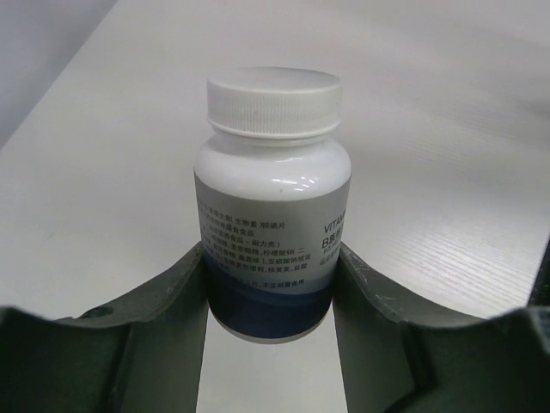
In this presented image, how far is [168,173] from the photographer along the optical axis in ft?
1.426

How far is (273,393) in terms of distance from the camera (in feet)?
1.084

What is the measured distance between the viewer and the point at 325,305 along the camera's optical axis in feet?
0.411

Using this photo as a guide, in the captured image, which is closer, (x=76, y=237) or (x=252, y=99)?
(x=252, y=99)

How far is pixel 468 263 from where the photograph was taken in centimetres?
33.9

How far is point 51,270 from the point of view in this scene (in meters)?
0.419

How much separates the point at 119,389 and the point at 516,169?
42.3 centimetres

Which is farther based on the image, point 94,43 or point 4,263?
point 94,43

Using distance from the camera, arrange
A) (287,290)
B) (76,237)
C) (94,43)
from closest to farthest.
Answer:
1. (287,290)
2. (76,237)
3. (94,43)

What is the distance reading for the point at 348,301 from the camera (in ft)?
0.340

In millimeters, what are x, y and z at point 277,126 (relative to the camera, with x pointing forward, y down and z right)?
(83, -20, 0)

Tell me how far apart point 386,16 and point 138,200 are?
0.414m

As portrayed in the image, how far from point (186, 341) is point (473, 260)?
329 millimetres

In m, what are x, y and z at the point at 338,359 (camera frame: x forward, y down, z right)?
(0.330, 0.148, 0.060)

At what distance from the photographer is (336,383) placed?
32.4 centimetres

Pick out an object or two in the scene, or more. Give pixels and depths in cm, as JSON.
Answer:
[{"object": "white bottle", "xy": [271, 215], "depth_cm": 9.2}, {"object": "white cap", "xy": [273, 102], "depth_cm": 8.1}]

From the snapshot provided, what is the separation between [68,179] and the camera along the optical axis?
0.460 meters
